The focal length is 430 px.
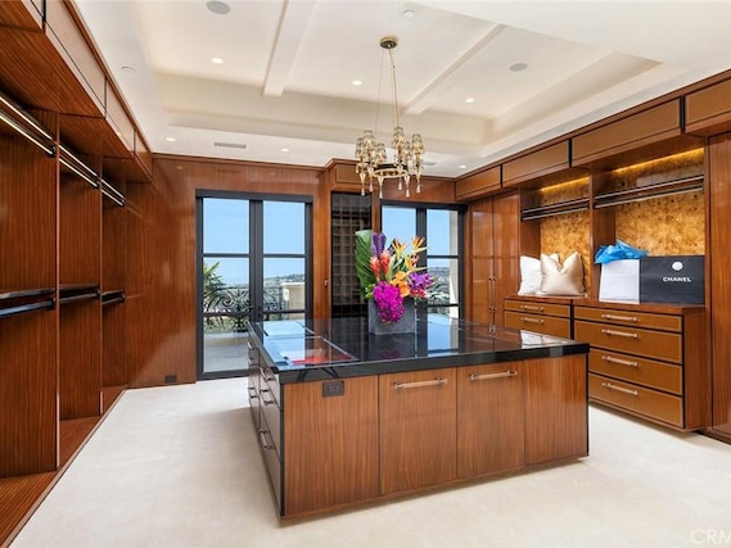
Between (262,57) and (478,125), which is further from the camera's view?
(478,125)

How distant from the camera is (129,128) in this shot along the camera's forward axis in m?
3.85

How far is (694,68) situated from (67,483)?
16.3 feet

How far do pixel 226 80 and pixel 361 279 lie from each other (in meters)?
2.63

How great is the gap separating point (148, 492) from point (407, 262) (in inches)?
84.1

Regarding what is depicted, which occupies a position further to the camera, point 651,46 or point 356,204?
point 356,204

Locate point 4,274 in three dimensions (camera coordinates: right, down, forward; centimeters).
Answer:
(-230, 0, 282)

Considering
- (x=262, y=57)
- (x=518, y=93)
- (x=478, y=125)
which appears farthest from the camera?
(x=478, y=125)

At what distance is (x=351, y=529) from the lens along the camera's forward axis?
7.06ft

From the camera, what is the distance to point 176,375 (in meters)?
5.26

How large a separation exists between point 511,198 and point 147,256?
4.61 m

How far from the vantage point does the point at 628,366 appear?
12.1ft

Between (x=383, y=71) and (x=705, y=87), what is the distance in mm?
2510

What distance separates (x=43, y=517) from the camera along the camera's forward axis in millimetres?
2353

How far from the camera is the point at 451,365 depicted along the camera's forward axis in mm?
2434

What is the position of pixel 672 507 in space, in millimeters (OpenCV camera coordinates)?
(1662, 1265, 2315)

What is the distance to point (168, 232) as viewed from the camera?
5298 millimetres

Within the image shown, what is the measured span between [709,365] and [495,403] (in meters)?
2.05

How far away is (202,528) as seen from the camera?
2222 mm

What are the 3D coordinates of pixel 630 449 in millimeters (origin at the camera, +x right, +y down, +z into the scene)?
(1893, 1259, 3066)

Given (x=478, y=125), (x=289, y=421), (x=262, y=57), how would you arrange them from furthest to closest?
1. (x=478, y=125)
2. (x=262, y=57)
3. (x=289, y=421)

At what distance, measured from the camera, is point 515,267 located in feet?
18.4

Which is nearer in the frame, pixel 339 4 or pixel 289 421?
pixel 289 421
